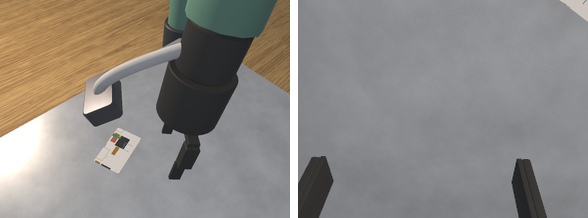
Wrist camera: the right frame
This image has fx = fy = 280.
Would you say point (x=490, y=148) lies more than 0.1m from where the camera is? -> yep
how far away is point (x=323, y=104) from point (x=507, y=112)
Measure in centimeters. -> approximately 15.8cm
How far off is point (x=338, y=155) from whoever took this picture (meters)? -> approximately 0.280m
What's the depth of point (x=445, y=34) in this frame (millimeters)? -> approximately 206mm
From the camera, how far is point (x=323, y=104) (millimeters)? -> approximately 254mm
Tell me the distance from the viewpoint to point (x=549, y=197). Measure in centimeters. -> approximately 26.5cm
